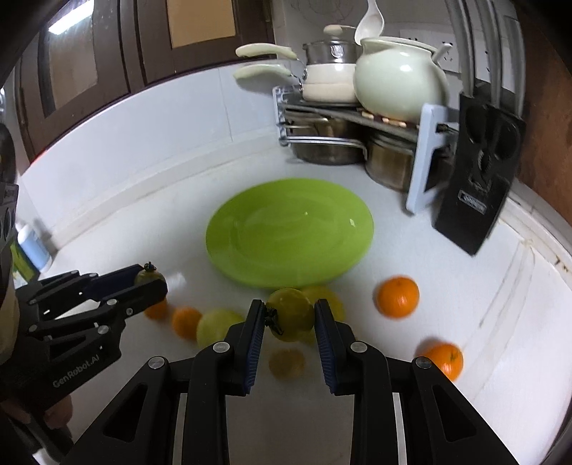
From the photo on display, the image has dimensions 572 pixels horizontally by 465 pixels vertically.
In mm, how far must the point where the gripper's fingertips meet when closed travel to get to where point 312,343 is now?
78

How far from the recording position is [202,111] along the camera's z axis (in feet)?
1.36

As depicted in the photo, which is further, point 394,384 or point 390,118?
point 390,118

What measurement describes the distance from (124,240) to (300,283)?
343 mm

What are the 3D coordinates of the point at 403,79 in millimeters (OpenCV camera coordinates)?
(145, -211, 192)

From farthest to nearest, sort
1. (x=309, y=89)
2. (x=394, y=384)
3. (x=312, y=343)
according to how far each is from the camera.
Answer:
(x=309, y=89), (x=312, y=343), (x=394, y=384)

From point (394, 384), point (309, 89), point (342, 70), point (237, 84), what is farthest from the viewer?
point (237, 84)

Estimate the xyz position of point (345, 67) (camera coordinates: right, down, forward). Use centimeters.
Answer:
(10.4, -33.1, 30.1)

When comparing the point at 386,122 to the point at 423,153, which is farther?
the point at 386,122

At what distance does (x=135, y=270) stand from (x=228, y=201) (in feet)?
0.68

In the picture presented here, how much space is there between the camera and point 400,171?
32.3 centimetres

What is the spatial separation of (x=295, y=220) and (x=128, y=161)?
0.43 m

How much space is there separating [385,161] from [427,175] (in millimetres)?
101

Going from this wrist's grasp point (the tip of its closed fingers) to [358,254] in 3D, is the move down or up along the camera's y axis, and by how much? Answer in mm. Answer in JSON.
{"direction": "up", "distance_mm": 27}

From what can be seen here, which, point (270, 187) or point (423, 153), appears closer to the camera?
point (423, 153)

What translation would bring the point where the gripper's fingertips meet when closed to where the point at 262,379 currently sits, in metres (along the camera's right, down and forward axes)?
(-0.024, 0.077, 0.034)

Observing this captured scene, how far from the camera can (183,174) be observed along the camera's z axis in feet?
1.54

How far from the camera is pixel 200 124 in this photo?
0.43 metres

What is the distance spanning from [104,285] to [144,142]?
0.42 metres

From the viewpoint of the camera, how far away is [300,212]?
0.32 m

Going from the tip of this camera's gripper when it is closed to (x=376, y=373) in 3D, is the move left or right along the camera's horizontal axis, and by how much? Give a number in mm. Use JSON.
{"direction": "right", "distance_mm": 27}

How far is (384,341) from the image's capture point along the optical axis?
6.92 inches

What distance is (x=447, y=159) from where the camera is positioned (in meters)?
0.28

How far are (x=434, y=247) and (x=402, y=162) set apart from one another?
0.499 feet

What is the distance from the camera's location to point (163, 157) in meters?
0.43

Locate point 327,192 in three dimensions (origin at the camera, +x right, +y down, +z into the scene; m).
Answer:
(0.059, -0.082, 0.334)

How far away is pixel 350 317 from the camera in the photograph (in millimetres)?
199
